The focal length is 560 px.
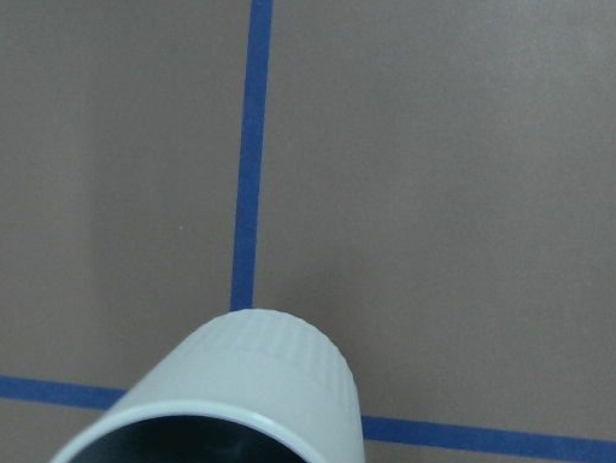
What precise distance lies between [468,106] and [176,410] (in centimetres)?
17.7

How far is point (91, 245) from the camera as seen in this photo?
25.5 cm

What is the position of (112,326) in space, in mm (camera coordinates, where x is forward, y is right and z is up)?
(254, -88, -42)

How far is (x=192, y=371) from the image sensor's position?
0.14 meters

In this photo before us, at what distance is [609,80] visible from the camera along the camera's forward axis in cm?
23.3

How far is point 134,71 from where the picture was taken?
255 mm

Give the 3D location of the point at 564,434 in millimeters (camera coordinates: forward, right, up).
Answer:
(233, 106, -84)

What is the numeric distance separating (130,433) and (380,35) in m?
0.19

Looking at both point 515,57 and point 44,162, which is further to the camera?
point 44,162

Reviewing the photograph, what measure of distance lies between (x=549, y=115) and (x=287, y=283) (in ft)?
0.44

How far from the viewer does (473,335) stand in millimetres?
237

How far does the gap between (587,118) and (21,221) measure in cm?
25.7

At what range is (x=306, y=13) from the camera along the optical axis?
0.25 metres

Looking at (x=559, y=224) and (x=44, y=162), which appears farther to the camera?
(x=44, y=162)

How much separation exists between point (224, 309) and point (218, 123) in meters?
0.08

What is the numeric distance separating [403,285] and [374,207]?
3.6cm

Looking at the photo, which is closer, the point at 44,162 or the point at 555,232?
the point at 555,232

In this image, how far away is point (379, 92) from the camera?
243 mm

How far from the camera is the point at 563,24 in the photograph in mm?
236

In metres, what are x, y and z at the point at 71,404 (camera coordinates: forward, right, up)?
(0.255, -0.106, -0.078)

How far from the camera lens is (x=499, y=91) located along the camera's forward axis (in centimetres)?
23.8
